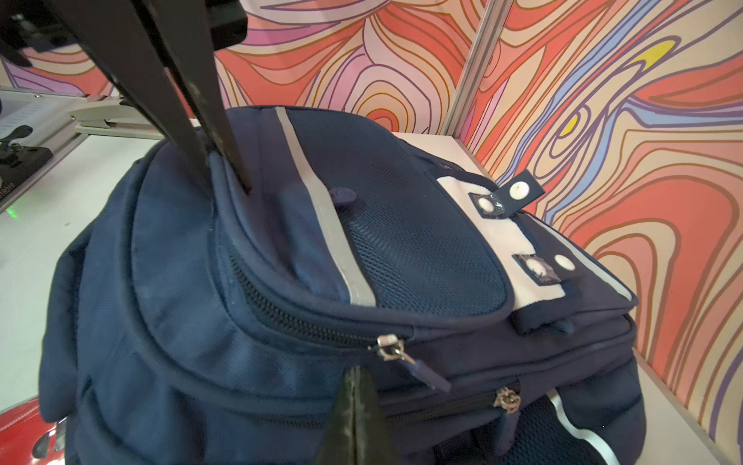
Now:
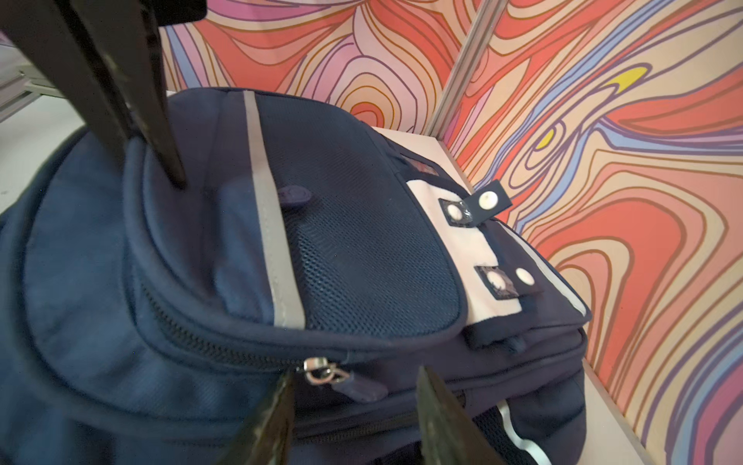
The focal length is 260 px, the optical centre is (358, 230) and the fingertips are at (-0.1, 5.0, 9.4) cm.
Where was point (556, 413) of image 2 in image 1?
[611, 403]
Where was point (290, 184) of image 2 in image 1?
[335, 186]
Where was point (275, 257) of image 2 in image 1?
[338, 248]
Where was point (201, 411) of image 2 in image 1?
[285, 390]
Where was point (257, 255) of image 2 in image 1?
[323, 247]
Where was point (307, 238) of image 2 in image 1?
[359, 232]
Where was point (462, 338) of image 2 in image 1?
[509, 324]
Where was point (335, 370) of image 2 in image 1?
[402, 350]
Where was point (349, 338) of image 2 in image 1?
[415, 315]
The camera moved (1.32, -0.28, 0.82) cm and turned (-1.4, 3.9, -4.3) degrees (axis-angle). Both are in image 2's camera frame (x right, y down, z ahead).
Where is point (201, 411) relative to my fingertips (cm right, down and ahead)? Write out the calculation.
In image 1: (285, 390)
Lens distortion: small
Without the rotation = (285, 390) rotated by (1.4, -3.9, 4.3) degrees = (255, 378)
Shift in x = 255 - 201 = 54 px
Pixels from centre = 255 - 358 = -103 px
Depth = (focal length * move right - pixels from centre * move ahead) / shift = (260 * 1.32 - (-103) * 0.82) / 54 = (343.2 - (-84.46)) / 54 = 427.66 / 54 = 7.9 cm
Right of the camera ~ -4.8 cm
Down from the camera ~ 5.2 cm
Offset = (right, down, depth) - fingertips = (-4.8, 5.2, 7.9) - (-0.1, 5.0, 9.4) = (-4.7, 0.2, -1.5) cm
If I closed now, would that point be between the fingertips? maybe
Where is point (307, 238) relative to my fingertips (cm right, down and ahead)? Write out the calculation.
In image 1: (359, 232)
Lens distortion: small
Without the rotation = (359, 232) rotated by (1.4, -3.9, 4.3) degrees = (341, 225)
Shift in x = 341 - 307 = 34 px
Pixels from centre = 341 - 358 = -17 px
Depth = (focal length * move right - pixels from centre * move ahead) / shift = (260 * 1.32 - (-17) * 0.82) / 34 = (343.2 - (-13.94)) / 34 = 357.14 / 34 = 10.5 cm
Right of the camera = (x - centre x) * depth / focal length = (307 - 358) * 10.5 / 260 = -2.1 cm
Down from the camera = (y - centre y) * depth / focal length = (238 - 230) * 10.5 / 260 = 0.3 cm
Offset = (right, down, depth) - fingertips = (-2.1, 0.3, 10.5) - (-0.1, 5.0, 9.4) = (-2.0, -4.7, 1.1) cm
If I closed now, would that point be between the fingertips? no
